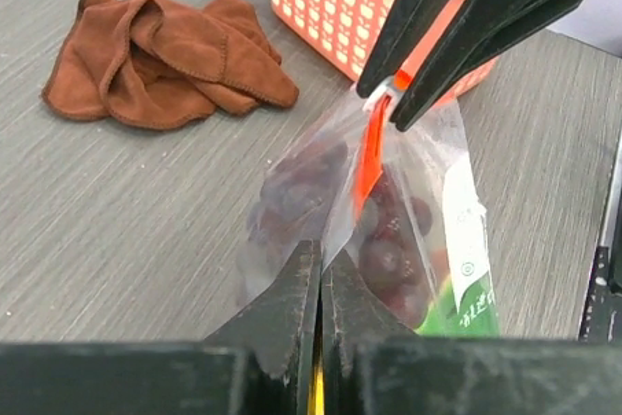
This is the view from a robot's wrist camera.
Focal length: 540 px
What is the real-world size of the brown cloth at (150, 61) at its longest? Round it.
23 cm

